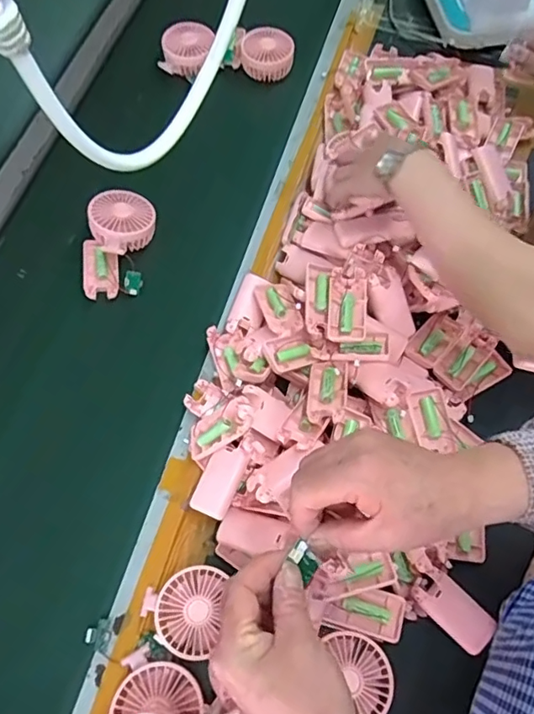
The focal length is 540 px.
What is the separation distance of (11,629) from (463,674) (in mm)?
575

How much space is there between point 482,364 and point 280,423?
28.7cm

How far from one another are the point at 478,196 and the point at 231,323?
0.393 m

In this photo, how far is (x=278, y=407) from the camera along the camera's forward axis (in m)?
0.601

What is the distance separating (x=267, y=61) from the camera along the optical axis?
0.945 metres

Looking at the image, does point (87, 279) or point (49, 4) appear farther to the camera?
point (49, 4)

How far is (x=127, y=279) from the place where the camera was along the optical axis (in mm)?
749

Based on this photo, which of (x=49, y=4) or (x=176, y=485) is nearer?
(x=176, y=485)

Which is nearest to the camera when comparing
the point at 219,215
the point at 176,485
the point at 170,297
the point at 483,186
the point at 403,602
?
the point at 403,602

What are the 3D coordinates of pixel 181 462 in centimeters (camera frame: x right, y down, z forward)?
(-10.2, 12.7, 64.0)

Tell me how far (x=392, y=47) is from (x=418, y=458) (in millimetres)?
927

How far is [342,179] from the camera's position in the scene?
669 millimetres

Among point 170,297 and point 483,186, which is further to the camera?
point 170,297

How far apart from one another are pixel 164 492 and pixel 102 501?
209mm

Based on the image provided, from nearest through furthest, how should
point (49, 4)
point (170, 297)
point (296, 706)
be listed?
1. point (296, 706)
2. point (170, 297)
3. point (49, 4)

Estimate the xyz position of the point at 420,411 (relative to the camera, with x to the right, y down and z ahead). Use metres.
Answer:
(0.184, 0.065, 0.633)

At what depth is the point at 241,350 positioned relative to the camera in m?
0.675

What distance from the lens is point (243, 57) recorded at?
3.156ft

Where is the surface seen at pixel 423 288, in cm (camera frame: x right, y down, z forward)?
(19.5, -8.5, 66.7)

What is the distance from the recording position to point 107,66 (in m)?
0.951

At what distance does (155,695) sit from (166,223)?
27.88 inches

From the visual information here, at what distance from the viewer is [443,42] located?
99.2 cm

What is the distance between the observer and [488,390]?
68.6cm
